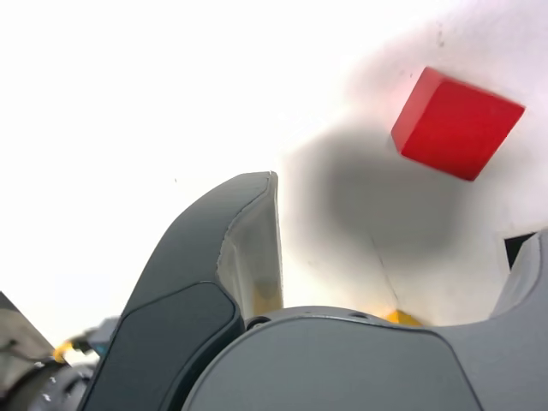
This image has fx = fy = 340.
How much distance lies between the spot at pixel [189, 37] and the spot at pixel [444, 154], point to point in mm? No need to be exact. Return JSON. -> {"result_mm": 156}
How much distance lies between the spot at pixel [487, 210] and the spot at pixel [107, 151], point to point in mm? No need to be exact. Return JSON. -> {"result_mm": 265}
How much distance lies between the spot at pixel [306, 218] and the spot at pixel [503, 359], point to point in mm? No need to be exact. Return JSON. -> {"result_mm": 189}
